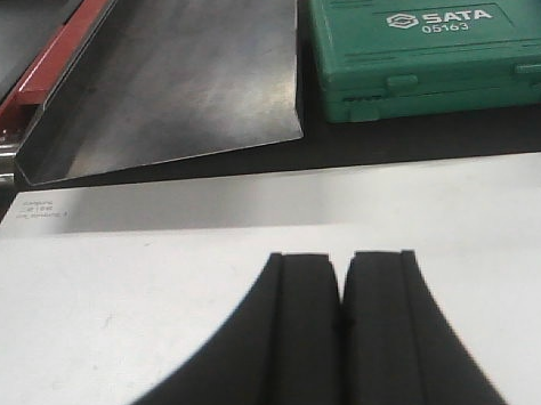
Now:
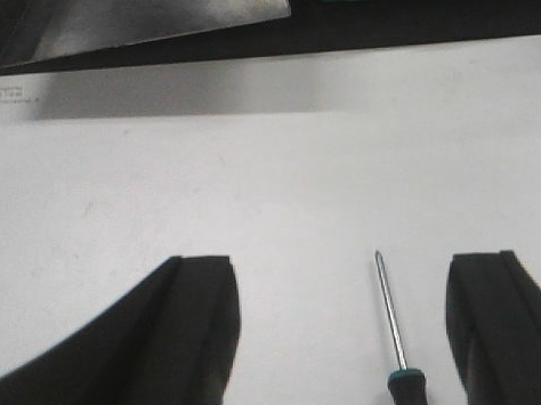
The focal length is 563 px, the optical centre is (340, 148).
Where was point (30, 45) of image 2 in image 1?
[65, 163]
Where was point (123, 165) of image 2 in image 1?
[143, 277]
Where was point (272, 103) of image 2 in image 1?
[283, 216]
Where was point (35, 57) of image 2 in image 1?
[69, 175]
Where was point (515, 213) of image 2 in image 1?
[513, 326]
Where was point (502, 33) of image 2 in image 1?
[496, 151]
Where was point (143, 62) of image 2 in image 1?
[165, 177]
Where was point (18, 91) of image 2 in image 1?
[49, 206]
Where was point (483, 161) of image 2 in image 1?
[481, 273]
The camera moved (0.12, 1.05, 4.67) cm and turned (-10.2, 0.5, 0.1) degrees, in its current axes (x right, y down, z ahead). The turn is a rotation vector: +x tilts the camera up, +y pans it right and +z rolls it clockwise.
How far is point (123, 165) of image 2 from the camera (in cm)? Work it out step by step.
Match in image 1: (143, 277)
Lens distortion: small
With the camera's turn undone = (143, 277) rotated by (10.2, -0.5, -0.1) degrees = (142, 175)
Shift in x = 142 - 123 = 19 px
Pixels from centre = 142 - 340 = -198 px
Depth = (focal length * move right - pixels from centre * move ahead) / shift = (563 * 0.12 - (-198) * 4.67) / 19 = (67.56 - (-924.66)) / 19 = 992.22 / 19 = 52.2 cm
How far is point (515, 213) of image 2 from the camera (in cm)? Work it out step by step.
Match in image 1: (513, 326)
Lens distortion: small
With the camera's turn undone = (513, 326) rotated by (10.2, -0.5, -0.1) degrees = (501, 220)
Shift in x = 501 - 515 = -14 px
Pixels from centre = 501 - 340 = 161 px
Depth = (focal length * move right - pixels from centre * move ahead) / shift = (563 * 0.12 - 161 * 4.67) / (-14) = (67.56 - 751.87) / (-14) = -684.31 / (-14) = 48.9 cm
